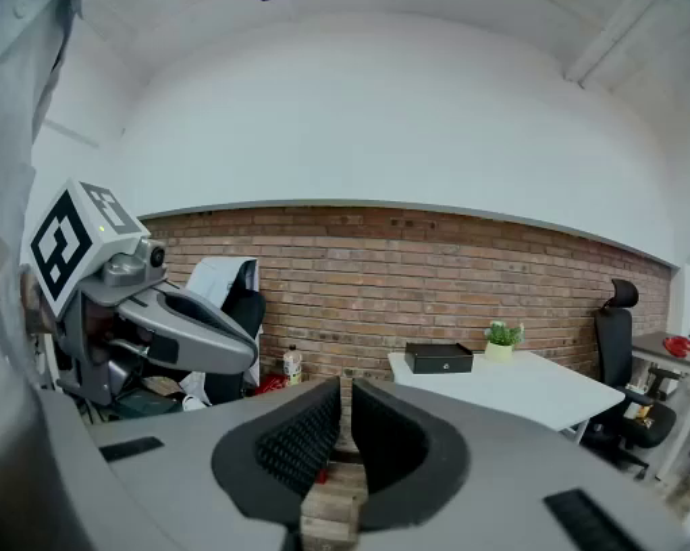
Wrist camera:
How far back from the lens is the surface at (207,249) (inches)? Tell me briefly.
The camera is separated from the surface at (207,249) by 43.7in.

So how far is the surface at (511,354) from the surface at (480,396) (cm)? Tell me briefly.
The distance separating the surface at (511,354) and the surface at (480,396) is roughly 43.9cm.

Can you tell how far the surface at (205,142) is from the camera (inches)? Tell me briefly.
In camera coordinates, the surface at (205,142) has a depth of 37.0in.

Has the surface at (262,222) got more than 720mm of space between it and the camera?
yes

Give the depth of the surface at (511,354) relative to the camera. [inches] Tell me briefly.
Seen from the camera, the surface at (511,354) lies at a depth of 30.4in.

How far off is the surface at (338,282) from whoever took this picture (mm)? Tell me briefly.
The estimated depth of the surface at (338,282) from the camera is 1013mm.

